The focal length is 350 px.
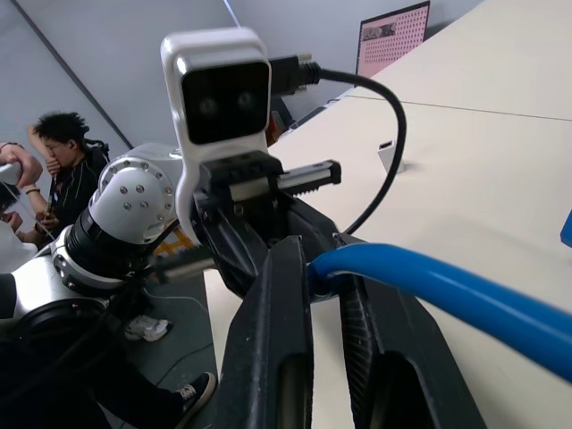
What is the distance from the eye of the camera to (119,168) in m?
0.242

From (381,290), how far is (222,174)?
10.4cm

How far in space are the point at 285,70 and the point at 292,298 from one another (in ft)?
0.439

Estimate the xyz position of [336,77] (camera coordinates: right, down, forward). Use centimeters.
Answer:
(2.5, -7.1, 17.8)

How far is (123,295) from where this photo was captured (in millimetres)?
301

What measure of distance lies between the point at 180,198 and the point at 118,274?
0.449 ft

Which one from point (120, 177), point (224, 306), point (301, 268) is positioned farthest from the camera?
point (224, 306)

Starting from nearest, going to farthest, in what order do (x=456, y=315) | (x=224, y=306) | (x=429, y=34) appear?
(x=456, y=315), (x=224, y=306), (x=429, y=34)

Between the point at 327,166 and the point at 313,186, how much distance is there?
0.040 ft

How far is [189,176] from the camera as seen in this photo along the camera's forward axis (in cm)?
17.9

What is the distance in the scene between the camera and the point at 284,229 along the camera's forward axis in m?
0.165

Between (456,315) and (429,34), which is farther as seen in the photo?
(429,34)

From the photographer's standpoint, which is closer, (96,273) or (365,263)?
(365,263)

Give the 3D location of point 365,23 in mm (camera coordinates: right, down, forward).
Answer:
(236, -584, 1050)

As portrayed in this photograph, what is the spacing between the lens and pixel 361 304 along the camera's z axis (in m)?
0.068

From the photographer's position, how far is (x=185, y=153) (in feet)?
0.570

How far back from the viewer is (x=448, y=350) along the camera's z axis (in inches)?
2.41

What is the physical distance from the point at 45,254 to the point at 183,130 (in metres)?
0.214

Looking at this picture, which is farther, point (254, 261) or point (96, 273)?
point (96, 273)

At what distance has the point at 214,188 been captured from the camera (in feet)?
0.508

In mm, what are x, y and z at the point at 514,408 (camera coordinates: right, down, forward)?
(113, 95, 175)

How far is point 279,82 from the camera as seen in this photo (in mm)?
171
